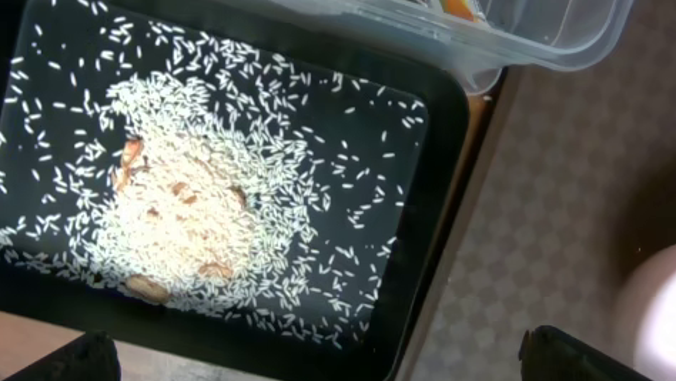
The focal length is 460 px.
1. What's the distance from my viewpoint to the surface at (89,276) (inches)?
Roughly 11.0 in from the viewpoint.
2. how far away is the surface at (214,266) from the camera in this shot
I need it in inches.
The surface at (214,266) sits about 11.2 in away.
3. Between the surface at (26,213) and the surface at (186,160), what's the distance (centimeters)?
~10.3 cm
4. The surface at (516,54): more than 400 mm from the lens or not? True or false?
false
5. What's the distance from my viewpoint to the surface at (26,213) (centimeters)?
Maybe 27.1 cm.
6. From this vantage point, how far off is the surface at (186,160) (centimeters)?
The camera is 27.7 cm from the surface at (186,160).
